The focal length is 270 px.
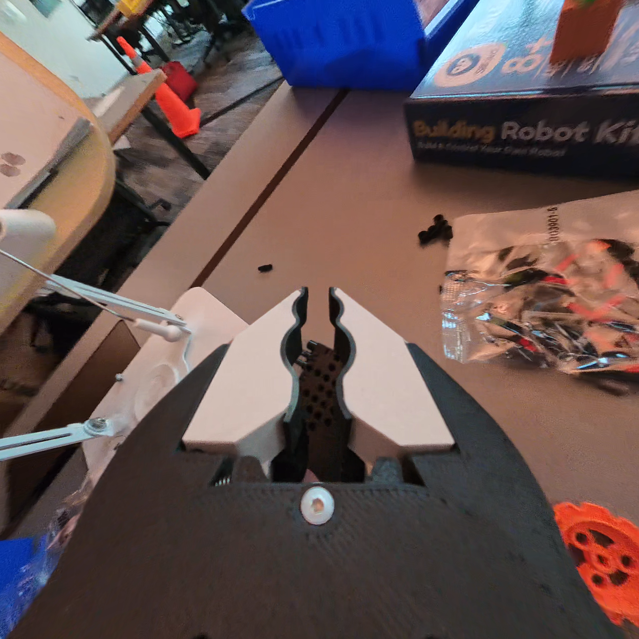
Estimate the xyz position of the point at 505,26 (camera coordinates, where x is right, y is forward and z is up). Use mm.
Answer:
(136, 197, 215)

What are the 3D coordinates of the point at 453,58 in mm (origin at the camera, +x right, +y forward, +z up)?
(104, 208, 203)

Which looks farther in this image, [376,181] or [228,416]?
[376,181]

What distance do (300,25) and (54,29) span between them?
8253mm

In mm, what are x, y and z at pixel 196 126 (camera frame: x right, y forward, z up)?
(-1166, 2549, 1830)

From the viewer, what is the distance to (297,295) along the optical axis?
12.5 centimetres

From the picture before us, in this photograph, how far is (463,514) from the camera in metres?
0.048

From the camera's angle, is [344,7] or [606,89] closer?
[606,89]

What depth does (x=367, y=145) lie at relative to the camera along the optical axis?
30.1 centimetres

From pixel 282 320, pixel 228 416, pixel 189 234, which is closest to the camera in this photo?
pixel 228 416

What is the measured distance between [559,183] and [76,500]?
0.459 m

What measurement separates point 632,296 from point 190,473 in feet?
0.722

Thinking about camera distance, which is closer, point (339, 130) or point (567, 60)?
point (567, 60)

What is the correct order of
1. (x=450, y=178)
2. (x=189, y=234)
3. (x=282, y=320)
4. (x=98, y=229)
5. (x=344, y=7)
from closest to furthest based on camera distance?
(x=282, y=320), (x=450, y=178), (x=344, y=7), (x=189, y=234), (x=98, y=229)

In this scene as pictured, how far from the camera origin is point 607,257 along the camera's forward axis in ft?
0.513

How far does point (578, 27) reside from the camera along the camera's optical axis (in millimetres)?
148

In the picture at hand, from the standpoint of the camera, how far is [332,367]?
192 millimetres

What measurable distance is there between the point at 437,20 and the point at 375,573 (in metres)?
0.389

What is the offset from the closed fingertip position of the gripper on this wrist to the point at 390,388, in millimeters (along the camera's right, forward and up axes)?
(20, -74, -35)

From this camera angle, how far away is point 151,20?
477.1 centimetres

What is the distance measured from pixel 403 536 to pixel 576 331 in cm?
16.9

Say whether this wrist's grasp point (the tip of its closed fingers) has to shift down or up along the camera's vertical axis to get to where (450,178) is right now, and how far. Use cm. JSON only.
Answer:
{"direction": "up", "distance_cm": 10.8}

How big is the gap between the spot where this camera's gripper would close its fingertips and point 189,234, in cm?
33.5

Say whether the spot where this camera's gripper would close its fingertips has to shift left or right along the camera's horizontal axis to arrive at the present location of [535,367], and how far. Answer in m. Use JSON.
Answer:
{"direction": "right", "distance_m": 0.126}

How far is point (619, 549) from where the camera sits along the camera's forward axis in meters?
0.113

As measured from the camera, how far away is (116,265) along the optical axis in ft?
3.814

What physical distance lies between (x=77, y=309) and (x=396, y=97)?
7.522 feet
